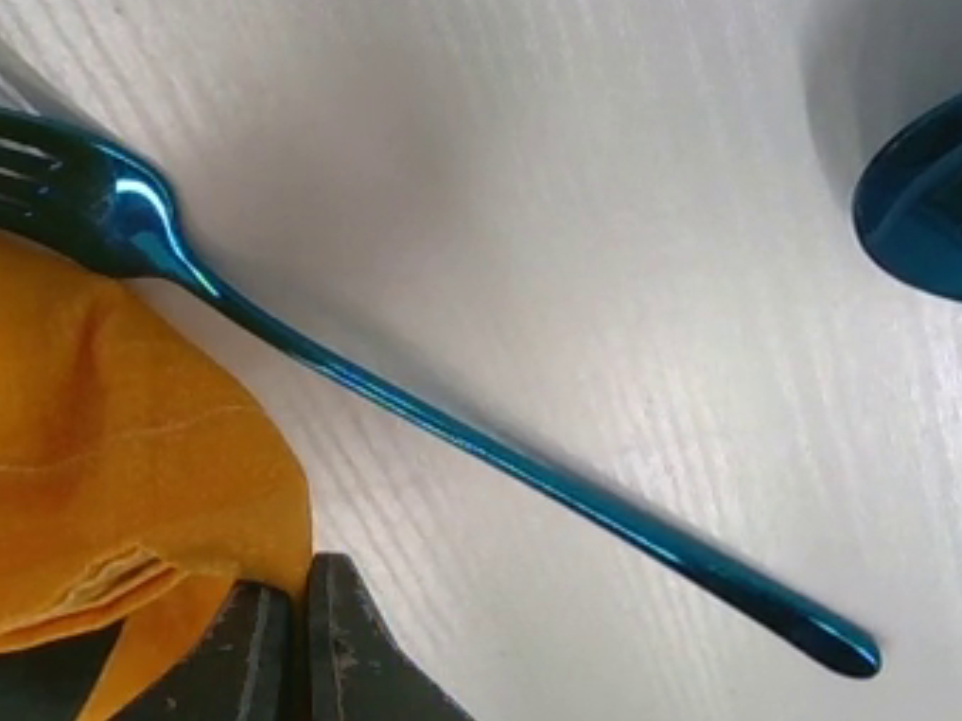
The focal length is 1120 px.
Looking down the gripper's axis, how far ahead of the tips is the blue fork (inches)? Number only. 2.1
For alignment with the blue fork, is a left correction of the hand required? Yep
